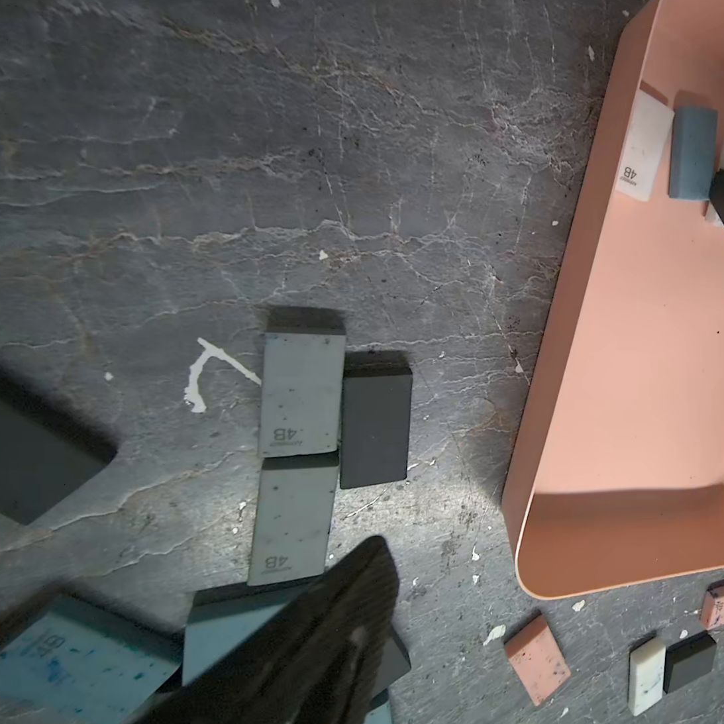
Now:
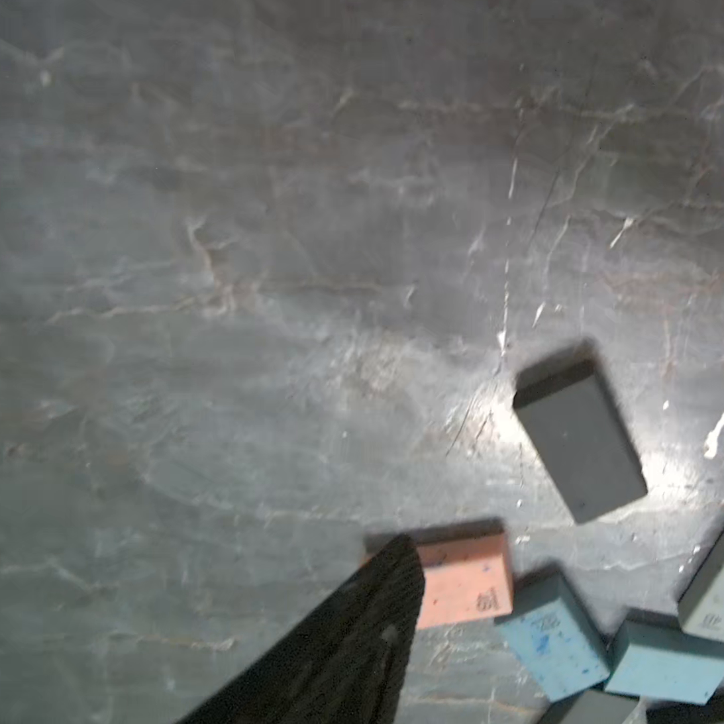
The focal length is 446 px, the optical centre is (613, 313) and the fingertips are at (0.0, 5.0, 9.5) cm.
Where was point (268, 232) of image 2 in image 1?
out of view
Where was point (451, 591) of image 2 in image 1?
out of view
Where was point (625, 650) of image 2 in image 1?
[184, 634]
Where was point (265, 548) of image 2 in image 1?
out of view
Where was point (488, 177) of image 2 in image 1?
out of view
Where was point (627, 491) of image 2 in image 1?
[73, 471]
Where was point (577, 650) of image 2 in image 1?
[111, 658]
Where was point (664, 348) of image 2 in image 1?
[70, 321]
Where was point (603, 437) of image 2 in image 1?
[12, 431]
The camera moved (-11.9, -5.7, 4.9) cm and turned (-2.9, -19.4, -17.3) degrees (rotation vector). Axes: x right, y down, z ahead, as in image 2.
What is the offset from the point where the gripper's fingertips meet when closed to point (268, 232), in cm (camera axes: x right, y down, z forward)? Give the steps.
Match in image 1: out of view, so can't triangulate
Estimated depth ~ 10.6 cm
Right of the camera = (x - centre x) * depth / focal length = (268 - 613) * 10.6 / 446 = -8.2 cm
Down from the camera = (y - centre y) * depth / focal length = (232 - 313) * 10.6 / 446 = -1.9 cm
From the fingertips = (right, down, depth) - fingertips = (-8.2, -1.9, 10.6) - (0.0, 5.0, 9.5) = (-8.2, -6.9, 1.1) cm
Is that point where the fingertips would close? no
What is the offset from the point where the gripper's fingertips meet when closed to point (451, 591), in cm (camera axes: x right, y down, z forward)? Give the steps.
Match in image 1: out of view, so can't triangulate
Estimated depth ~ 13.8 cm
Right of the camera ~ -5.0 cm
Down from the camera ~ 8.1 cm
From the fingertips = (right, down, depth) - fingertips = (-5.0, 8.1, 13.8) - (0.0, 5.0, 9.5) = (-5.0, 3.1, 4.3) cm
Is that point where the fingertips would close? no
